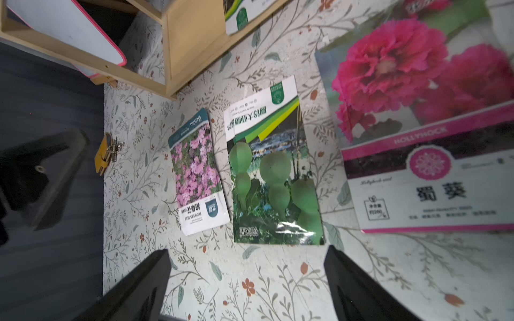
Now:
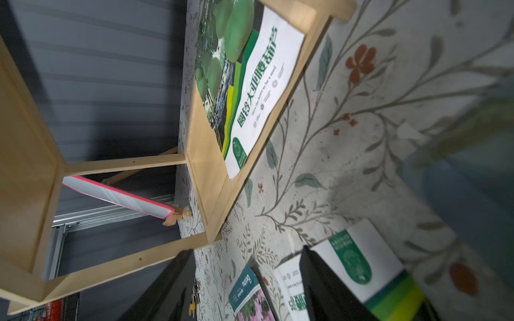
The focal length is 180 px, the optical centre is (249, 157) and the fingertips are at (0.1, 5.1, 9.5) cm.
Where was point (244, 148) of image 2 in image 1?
[247, 17]
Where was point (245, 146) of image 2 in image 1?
[248, 16]
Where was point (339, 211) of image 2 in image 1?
[282, 73]
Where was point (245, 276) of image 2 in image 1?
[195, 118]
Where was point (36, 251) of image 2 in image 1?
out of view
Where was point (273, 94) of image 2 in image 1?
out of view
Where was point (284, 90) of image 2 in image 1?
out of view
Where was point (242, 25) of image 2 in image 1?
out of view
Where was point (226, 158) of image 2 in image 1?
[228, 20]
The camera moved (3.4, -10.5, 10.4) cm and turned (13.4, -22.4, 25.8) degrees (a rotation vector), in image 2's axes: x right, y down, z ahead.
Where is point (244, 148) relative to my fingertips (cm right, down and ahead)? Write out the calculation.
In image 1: (247, 17)
Lens distortion: small, but non-square pixels can throw off triangulation
Estimated depth ~ 14.9 cm
Right of the camera = (x - centre x) * depth / focal length = (244 - 249) * 14.9 / 180 = -0.4 cm
Down from the camera = (y - centre y) * depth / focal length = (148 - 157) * 14.9 / 180 = -0.7 cm
Offset = (right, down, depth) - fingertips = (-0.4, -0.7, 14.9) - (0.1, 5.1, 9.5) = (-0.5, -5.8, 5.4) cm
Between the fingers? no
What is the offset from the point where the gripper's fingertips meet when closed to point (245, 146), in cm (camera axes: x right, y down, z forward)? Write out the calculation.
In image 1: (248, 16)
Lens distortion: small, but non-square pixels can throw off triangulation
Estimated depth ~ 14.7 cm
Right of the camera = (x - centre x) * depth / focal length = (245 - 249) * 14.7 / 180 = -0.3 cm
Down from the camera = (y - centre y) * depth / focal length = (146 - 157) * 14.7 / 180 = -0.9 cm
Offset = (right, down, depth) - fingertips = (-0.3, -0.9, 14.7) - (0.1, 5.1, 9.5) = (-0.4, -6.0, 5.2) cm
Between the fingers? no
